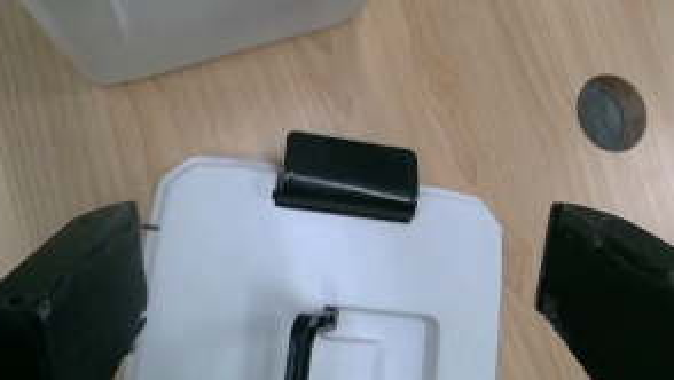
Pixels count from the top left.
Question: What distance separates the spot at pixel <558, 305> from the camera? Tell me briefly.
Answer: It's roughly 91mm from the lens.

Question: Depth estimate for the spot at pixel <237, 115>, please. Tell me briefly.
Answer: Maybe 263mm.

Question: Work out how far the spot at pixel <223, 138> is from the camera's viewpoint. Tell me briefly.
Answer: I'd say 260mm.

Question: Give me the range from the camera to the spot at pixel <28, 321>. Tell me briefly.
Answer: 59mm or so.

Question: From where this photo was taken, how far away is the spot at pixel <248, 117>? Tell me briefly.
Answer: Around 264mm.

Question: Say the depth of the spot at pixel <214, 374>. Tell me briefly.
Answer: 218mm or so.

